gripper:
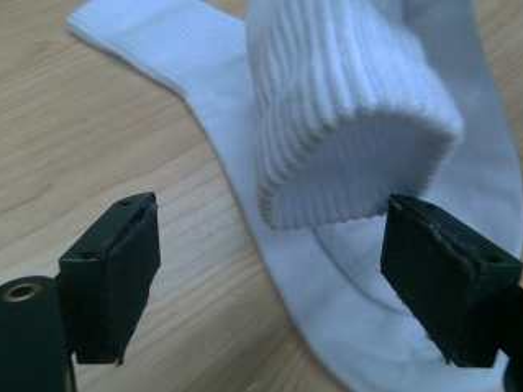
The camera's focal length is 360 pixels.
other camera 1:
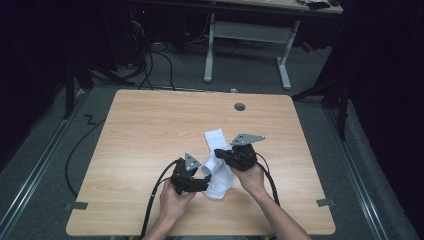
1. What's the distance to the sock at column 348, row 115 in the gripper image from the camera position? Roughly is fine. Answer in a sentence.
From the lens, the sock at column 348, row 115 in the gripper image is about 0.07 m away.
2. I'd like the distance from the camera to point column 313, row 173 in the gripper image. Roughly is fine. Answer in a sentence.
From where the picture was taken, point column 313, row 173 in the gripper image is about 0.10 m away.
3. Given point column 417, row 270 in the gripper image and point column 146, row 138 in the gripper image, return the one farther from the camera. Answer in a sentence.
Between point column 417, row 270 in the gripper image and point column 146, row 138 in the gripper image, the greater distance from the camera belongs to point column 146, row 138 in the gripper image.
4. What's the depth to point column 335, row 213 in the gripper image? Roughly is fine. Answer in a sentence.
Point column 335, row 213 in the gripper image is at a depth of 0.11 m.
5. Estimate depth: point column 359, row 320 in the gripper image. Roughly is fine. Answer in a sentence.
From the lens, point column 359, row 320 in the gripper image is about 0.14 m away.
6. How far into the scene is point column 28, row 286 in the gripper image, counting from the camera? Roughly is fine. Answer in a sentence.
The distance between the lens and point column 28, row 286 in the gripper image is 0.06 m.
